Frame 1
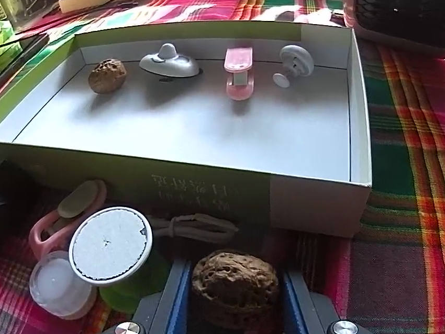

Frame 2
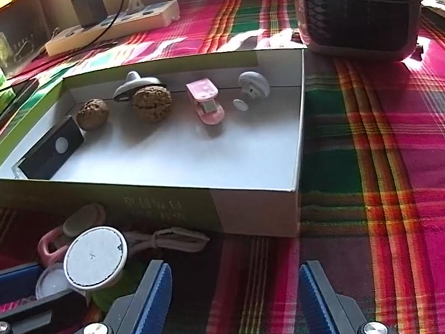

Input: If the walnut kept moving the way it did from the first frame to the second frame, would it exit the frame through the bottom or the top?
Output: The top.
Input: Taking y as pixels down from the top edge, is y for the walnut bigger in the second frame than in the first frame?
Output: No.
